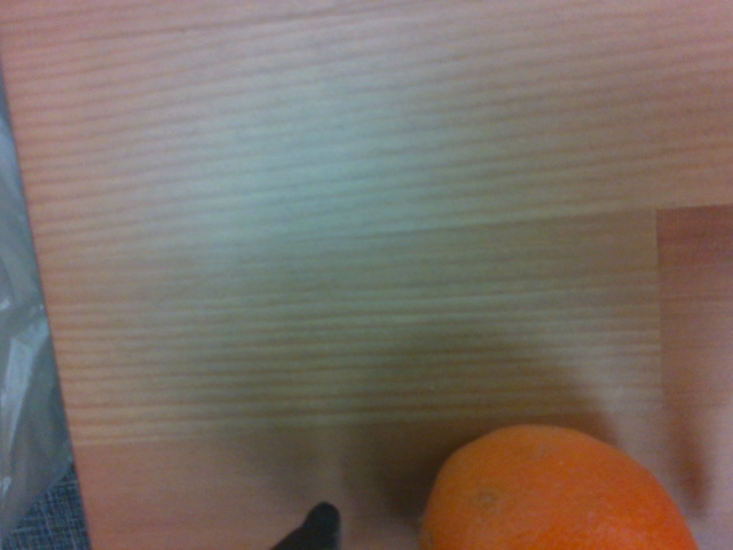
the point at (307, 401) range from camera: 14.4 cm
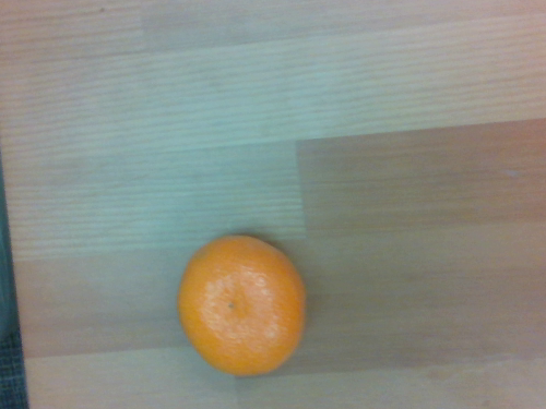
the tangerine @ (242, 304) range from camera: 25.7 cm
